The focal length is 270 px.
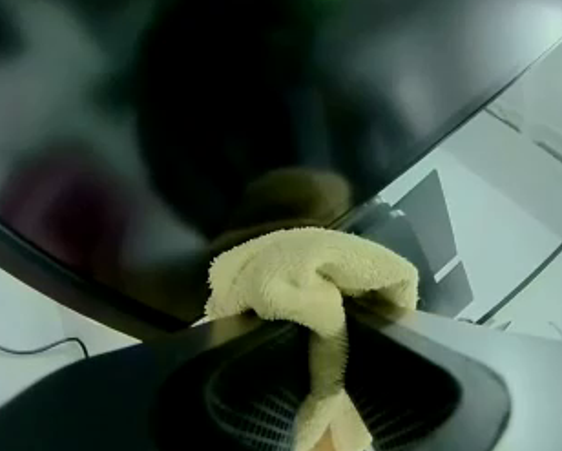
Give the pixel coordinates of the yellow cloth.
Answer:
(309,276)

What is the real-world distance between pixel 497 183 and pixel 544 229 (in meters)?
0.801

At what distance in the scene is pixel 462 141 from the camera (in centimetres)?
321.6

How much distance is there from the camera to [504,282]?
234.0cm

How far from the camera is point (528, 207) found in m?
2.439

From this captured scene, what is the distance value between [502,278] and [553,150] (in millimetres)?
1878

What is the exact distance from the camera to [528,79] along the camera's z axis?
82.44 inches

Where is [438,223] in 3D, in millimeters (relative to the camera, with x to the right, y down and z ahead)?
(518, 9, 830)

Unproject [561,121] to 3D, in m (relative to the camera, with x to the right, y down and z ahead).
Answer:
(3.177, -1.032, 2.046)

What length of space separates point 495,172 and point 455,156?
1.924ft

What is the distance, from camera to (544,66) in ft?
5.826

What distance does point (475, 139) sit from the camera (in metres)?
3.125

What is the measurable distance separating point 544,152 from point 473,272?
6.301ft

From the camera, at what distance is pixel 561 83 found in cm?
172.1

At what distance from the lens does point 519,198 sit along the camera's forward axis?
2539 mm
